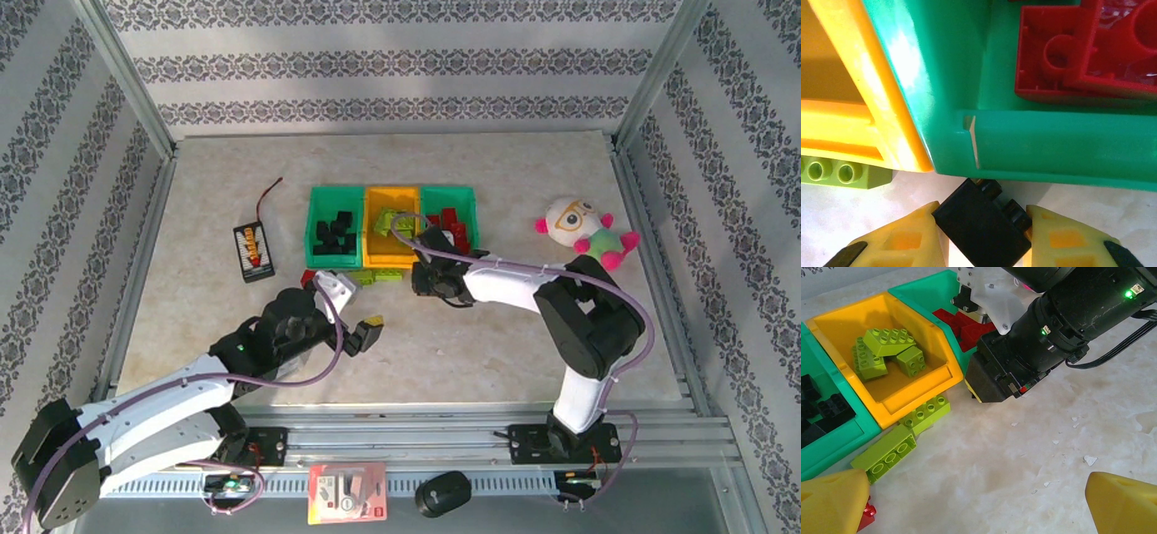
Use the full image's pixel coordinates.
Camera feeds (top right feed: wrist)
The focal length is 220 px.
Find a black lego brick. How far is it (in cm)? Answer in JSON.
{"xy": [976, 217], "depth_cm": 7.4}
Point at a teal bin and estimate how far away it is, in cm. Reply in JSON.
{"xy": [1051, 144], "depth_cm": 5.5}
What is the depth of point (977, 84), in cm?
8.6
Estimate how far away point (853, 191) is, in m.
0.121
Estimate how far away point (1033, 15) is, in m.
0.070
